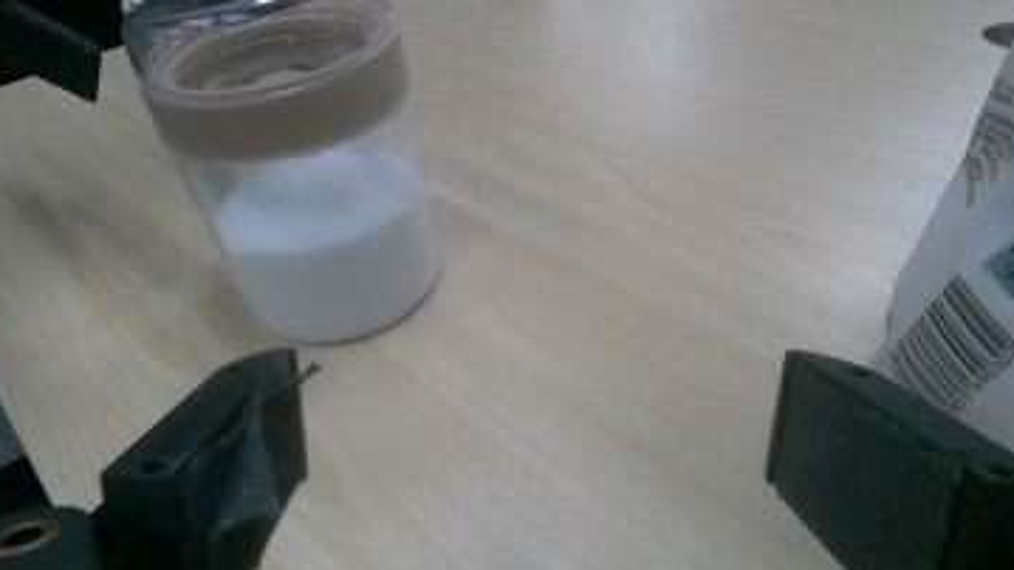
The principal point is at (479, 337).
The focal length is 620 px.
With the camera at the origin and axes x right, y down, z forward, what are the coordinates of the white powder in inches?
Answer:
-1.8, -1.2, 7.7
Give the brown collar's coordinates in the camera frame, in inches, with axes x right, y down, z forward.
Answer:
-2.1, -2.6, 6.3
